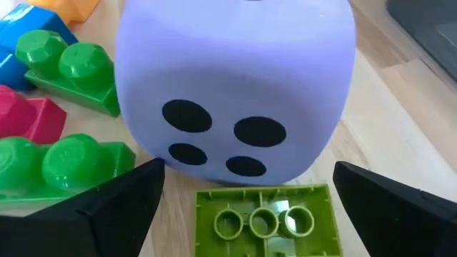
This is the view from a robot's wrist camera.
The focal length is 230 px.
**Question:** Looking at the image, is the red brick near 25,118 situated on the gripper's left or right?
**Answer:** Left.

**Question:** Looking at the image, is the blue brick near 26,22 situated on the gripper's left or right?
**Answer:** Left.

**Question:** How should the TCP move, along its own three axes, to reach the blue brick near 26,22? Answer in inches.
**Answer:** Left by 5.8 inches; up by 2.7 inches; forward by 2.9 inches.

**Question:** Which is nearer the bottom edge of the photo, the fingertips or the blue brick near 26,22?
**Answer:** The fingertips.

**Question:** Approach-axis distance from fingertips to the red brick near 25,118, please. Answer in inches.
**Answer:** 1.1 inches.

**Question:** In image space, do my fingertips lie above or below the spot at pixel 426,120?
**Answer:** Below.

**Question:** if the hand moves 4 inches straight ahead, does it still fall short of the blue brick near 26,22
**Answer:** Nope.

